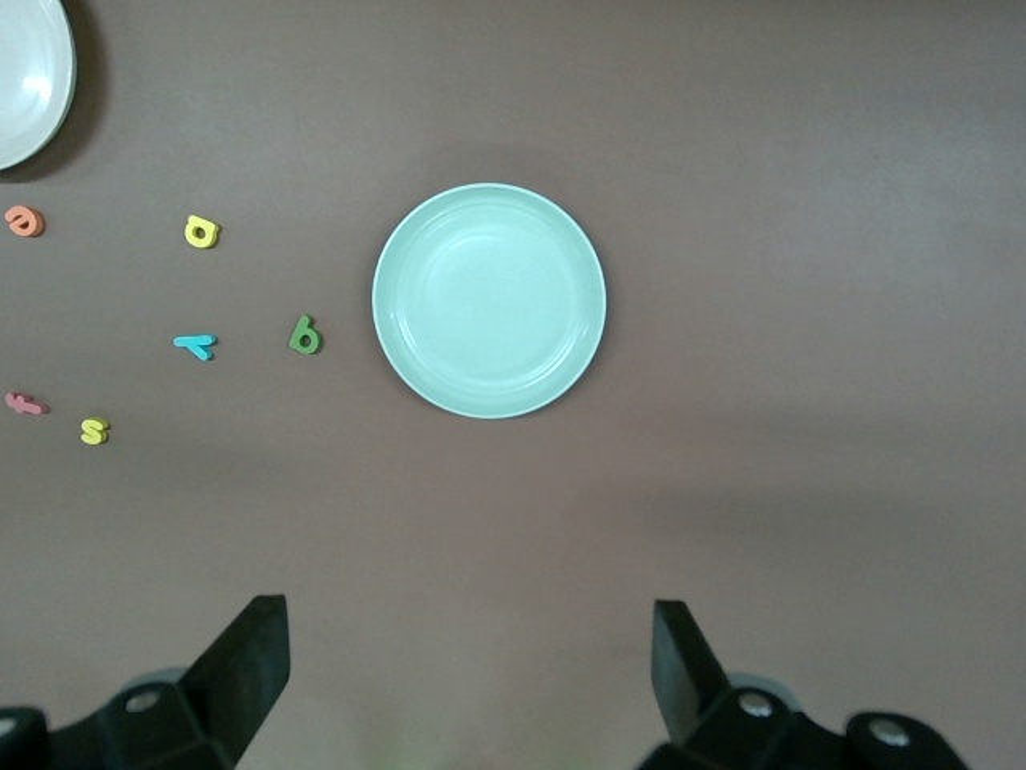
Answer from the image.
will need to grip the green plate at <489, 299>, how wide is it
20 centimetres
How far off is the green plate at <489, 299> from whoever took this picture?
55 centimetres
